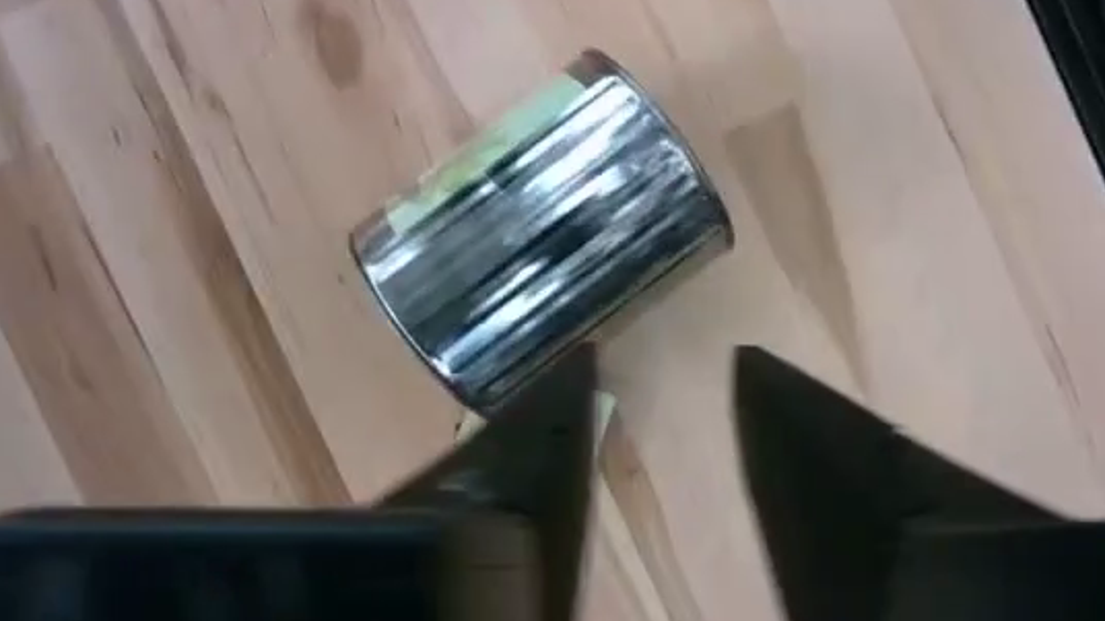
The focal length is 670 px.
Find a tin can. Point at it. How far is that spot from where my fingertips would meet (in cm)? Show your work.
Where the fingertips would meet: at (669, 387), depth ≈ 11.0 cm
Tin can: at (543, 258), depth ≈ 17.7 cm
Ahead = object depth - fingertip depth = 17.7 - 11.0 = 6.7 cm
Right of the fingertips ≈ -2.7 cm
Down from the fingertips ≈ -2.2 cm
Distance = sqrt(ahead^2 + right^2 + down^2) = sqrt(6.7^2 + (-2.7)^2 + (-2.2)^2) = 7.6 cm
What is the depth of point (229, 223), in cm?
26.0
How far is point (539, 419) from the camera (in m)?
0.078
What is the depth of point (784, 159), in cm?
27.2
